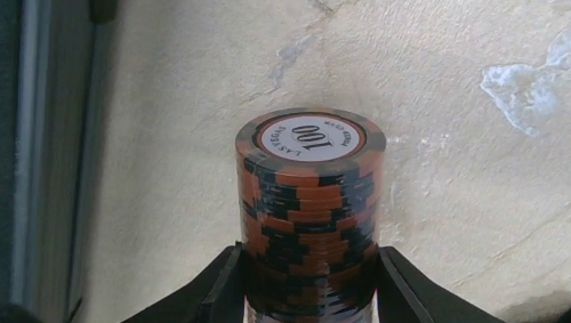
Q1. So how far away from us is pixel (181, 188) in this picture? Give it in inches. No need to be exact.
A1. 7 inches

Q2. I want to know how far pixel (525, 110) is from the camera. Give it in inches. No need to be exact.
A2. 7 inches

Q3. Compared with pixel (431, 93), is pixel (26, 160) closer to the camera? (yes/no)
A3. yes

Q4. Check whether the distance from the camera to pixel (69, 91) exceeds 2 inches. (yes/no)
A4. yes

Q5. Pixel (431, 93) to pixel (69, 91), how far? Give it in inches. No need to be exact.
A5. 4 inches

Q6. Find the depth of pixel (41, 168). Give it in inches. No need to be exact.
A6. 5 inches

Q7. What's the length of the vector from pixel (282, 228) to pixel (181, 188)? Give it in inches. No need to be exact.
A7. 3 inches

